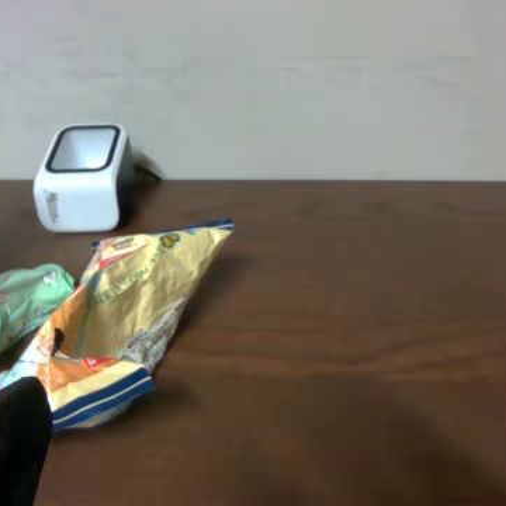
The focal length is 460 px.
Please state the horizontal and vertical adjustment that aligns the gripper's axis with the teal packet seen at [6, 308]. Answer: left: 20.3 cm, down: 10.8 cm
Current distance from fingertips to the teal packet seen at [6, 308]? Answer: roughly 31.6 cm
